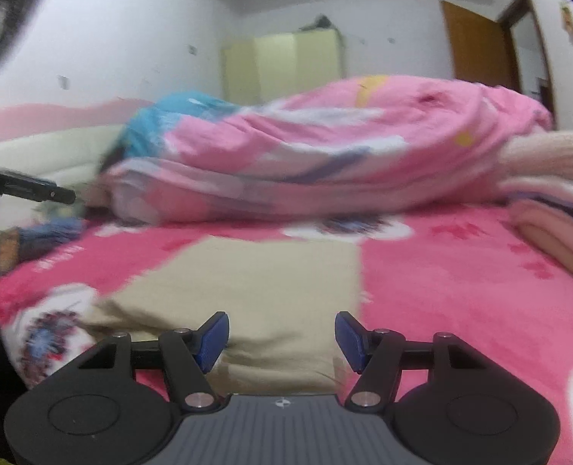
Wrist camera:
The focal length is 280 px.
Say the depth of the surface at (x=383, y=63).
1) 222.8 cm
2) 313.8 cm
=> 1)
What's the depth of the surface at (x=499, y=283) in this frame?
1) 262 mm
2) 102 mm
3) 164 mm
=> 1)
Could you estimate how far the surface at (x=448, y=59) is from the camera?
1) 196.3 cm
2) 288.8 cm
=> 1)
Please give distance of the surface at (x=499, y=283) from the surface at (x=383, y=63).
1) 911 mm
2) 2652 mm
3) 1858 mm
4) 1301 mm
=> 2)
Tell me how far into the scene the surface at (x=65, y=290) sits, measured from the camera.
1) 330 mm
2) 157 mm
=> 1)
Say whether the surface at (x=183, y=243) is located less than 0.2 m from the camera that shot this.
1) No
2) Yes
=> 1)
